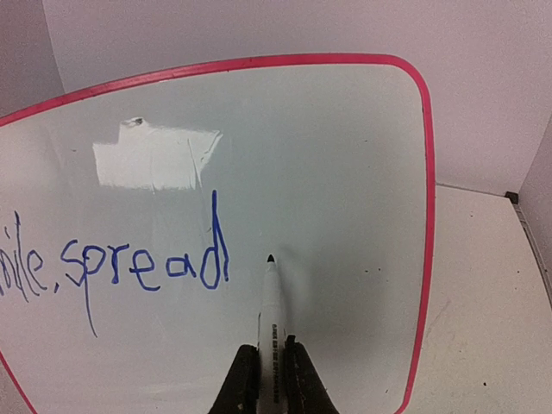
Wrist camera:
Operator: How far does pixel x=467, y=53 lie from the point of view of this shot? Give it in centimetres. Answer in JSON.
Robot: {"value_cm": 35.7}
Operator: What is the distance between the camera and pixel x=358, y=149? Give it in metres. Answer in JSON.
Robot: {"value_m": 0.151}
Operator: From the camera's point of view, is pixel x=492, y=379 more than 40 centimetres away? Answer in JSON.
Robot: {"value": false}
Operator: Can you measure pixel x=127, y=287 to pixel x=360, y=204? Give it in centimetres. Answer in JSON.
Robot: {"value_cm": 14.1}
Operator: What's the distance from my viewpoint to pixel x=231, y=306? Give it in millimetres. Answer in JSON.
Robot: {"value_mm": 162}
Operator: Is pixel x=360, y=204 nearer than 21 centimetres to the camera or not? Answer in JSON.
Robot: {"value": true}
